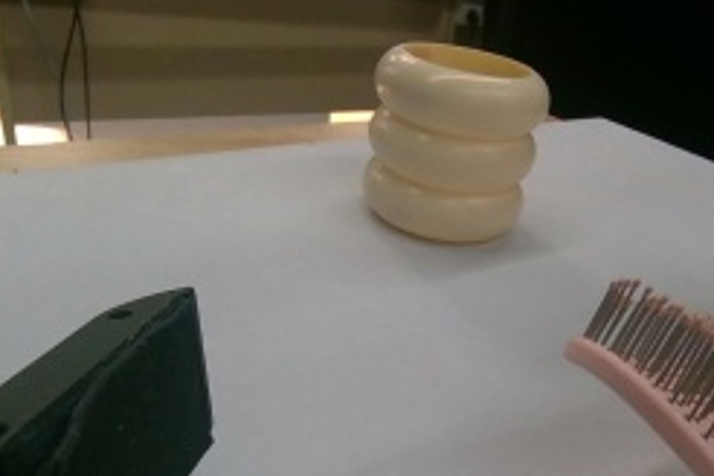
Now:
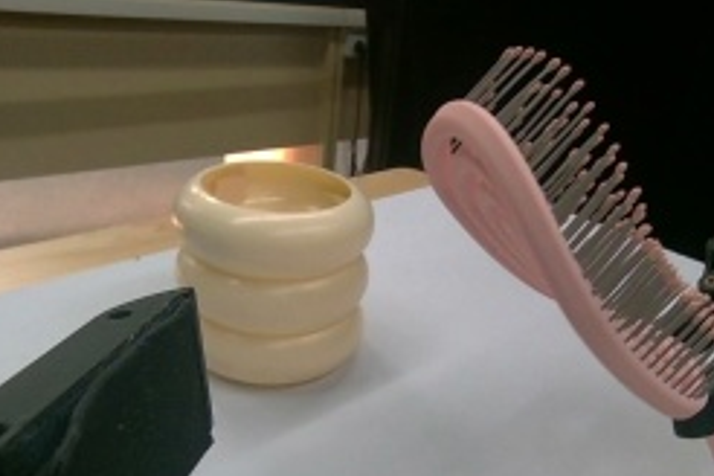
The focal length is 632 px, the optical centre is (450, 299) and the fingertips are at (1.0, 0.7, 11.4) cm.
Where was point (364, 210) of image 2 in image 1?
[542, 88]
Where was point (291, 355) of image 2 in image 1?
[460, 214]
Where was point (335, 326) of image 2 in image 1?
[500, 195]
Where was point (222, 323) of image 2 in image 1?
[405, 176]
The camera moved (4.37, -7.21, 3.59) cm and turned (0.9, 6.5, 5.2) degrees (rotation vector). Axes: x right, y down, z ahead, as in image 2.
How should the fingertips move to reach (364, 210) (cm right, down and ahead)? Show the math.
Match in image 1: (542, 88)
Lens distortion: small
Corrected for the turn = (542, 88) rotated by (-0.9, -6.5, -5.2) degrees = (451, 97)
Disparity in y = 97 - 210 = -113 px
Pixels from centre = 97 - 299 = -202 px
Depth = (focal length × move down - pixels from centre × move ahead) / disparity = (632 × (-7.21) - (-202) × 3.59) / (-113) = (-4556.72 - (-725.18)) / (-113) = -3831.54 / (-113) = 33.9 cm
Right of the camera = (x - centre x) × depth / focal length = (364 - 450) × 33.9 / 632 = -4.6 cm
Down from the camera = (y - centre y) × depth / focal length = (210 - 299) × 33.9 / 632 = -4.8 cm
Offset = (right, down, depth) - fingertips = (-4.6, -4.8, 33.9) - (1.0, 0.7, 11.4) = (-5.6, -5.5, 22.5) cm
Between the fingers? no
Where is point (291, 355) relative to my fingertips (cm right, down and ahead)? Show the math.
Match in image 1: (460, 214)
Lens distortion: small
Corrected for the turn = (460, 214) rotated by (-0.9, -6.5, -5.2) degrees = (381, 226)
Disparity in y = 226 - 355 = -129 px
Pixels from centre = 226 - 299 = -73 px
Depth = (focal length × move down - pixels from centre × move ahead) / disparity = (632 × (-7.21) - (-73) × 3.59) / (-129) = (-4556.72 - (-262.07)) / (-129) = -4294.65 / (-129) = 33.3 cm
Right of the camera = (x - centre x) × depth / focal length = (291 - 450) × 33.3 / 632 = -8.4 cm
Down from the camera = (y - centre y) × depth / focal length = (355 - 299) × 33.3 / 632 = 3.0 cm
Offset = (right, down, depth) - fingertips = (-8.4, 3.0, 33.3) - (1.0, 0.7, 11.4) = (-9.4, 2.3, 21.9) cm
Between the fingers? no
